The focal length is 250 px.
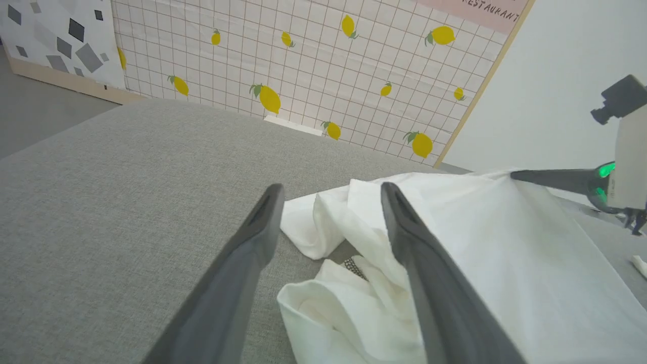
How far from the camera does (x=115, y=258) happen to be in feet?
0.572

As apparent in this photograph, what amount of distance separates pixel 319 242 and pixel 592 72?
1289 mm

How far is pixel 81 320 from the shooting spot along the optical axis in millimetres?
139

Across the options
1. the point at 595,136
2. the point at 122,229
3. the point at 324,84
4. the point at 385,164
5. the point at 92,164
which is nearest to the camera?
the point at 122,229

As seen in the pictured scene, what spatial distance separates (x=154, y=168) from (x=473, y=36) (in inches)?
35.03

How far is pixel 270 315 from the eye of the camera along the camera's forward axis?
6.68 inches

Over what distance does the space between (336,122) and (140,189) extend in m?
0.773

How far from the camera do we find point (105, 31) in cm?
86.1

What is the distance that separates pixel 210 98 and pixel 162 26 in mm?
279

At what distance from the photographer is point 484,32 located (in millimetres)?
725

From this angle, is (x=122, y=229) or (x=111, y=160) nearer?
(x=122, y=229)

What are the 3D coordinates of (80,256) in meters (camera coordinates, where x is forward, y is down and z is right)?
(0.169, 0.059, -0.174)

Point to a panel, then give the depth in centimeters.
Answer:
[303, 60], 83.9 centimeters

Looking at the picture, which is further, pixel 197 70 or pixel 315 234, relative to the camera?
pixel 197 70

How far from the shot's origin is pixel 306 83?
0.879 m

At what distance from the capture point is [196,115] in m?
0.389

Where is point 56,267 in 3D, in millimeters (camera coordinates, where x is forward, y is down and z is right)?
(158, 65, -182)

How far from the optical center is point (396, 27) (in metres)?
0.749
